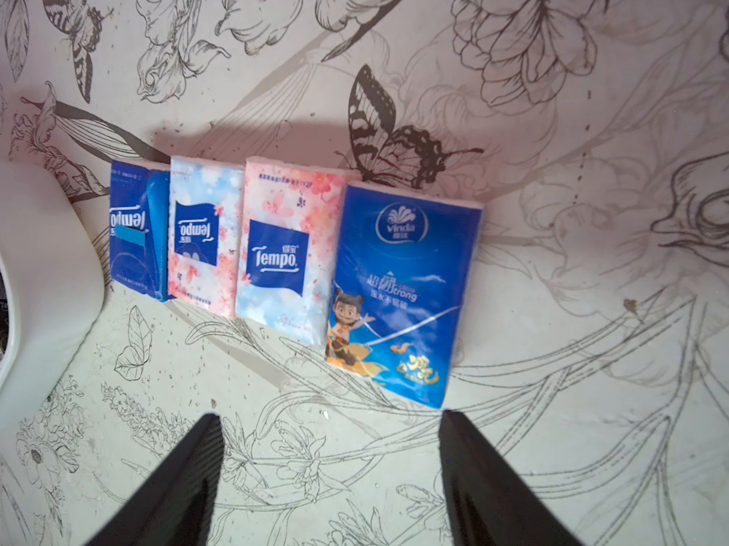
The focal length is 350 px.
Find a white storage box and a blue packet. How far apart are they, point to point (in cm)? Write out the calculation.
White storage box: at (33, 228), depth ≈ 24.0 cm
Blue packet: at (409, 235), depth ≈ 13.0 cm
Gap across the image ≈ 23.7 cm
Depth gap = 24.0 − 13.0 = 11.0 cm
Distance = √(gap across the image² + depth gap²) = √(23.7² + 11.0²) = 26.1 cm
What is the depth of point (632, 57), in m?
0.12
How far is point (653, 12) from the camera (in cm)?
11.2
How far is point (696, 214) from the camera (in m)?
0.11
